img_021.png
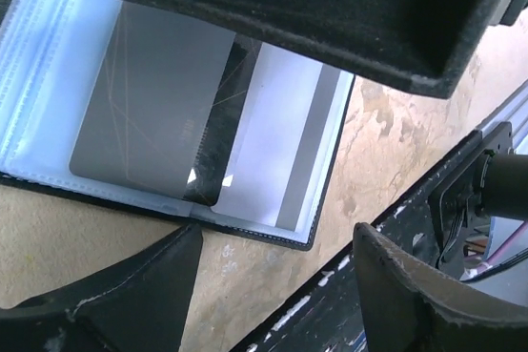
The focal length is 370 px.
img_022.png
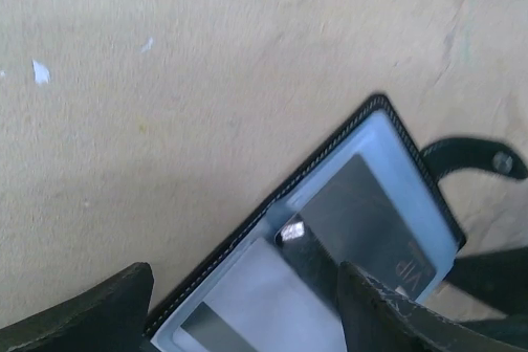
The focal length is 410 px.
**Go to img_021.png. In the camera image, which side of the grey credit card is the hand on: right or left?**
Right.

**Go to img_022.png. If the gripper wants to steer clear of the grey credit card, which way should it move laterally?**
Left.

